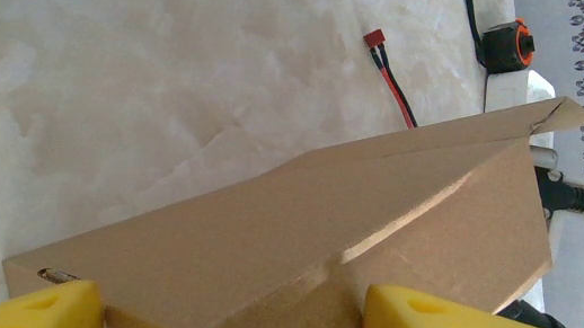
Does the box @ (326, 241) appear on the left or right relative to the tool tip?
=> Right.
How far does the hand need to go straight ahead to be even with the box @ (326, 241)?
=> 12mm.
